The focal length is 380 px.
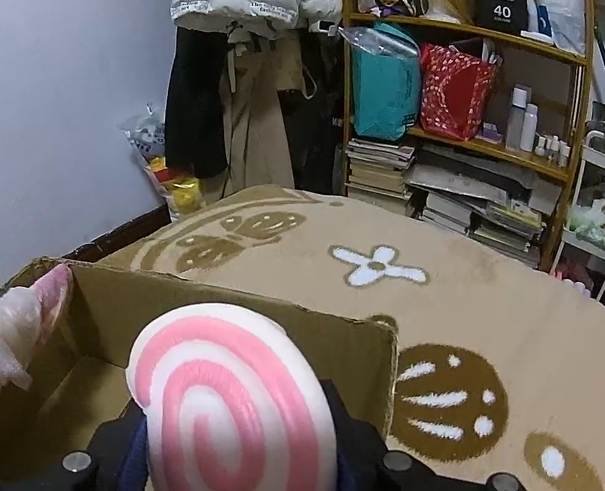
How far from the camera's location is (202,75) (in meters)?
0.956

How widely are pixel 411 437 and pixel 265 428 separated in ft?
0.665

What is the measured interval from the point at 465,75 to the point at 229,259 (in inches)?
33.04

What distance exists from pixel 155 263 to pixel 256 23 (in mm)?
749

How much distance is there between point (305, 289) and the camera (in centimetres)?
37.4

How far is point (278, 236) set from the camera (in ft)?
1.560

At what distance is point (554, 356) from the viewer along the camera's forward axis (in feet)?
1.010

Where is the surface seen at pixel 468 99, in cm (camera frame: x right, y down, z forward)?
(45.8, -39.8, 90.7)

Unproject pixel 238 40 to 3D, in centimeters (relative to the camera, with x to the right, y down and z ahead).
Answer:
(-14.9, -56.8, 92.7)

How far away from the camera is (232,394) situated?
0.088 m

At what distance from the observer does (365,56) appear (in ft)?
3.000

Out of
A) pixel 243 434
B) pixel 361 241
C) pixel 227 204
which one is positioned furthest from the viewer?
pixel 227 204

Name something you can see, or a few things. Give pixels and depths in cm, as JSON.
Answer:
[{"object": "beige patterned rug", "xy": [545, 376], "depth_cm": 28.5}, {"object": "pink-and-white swirl cushion", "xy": [237, 450], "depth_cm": 8.1}, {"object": "roll", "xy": [10, 351], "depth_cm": 14.3}]

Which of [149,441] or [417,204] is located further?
[417,204]

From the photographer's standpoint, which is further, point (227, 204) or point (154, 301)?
point (227, 204)

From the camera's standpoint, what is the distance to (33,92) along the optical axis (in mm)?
806

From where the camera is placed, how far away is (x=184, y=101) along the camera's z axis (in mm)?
982

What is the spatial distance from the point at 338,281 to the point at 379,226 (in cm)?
15.0
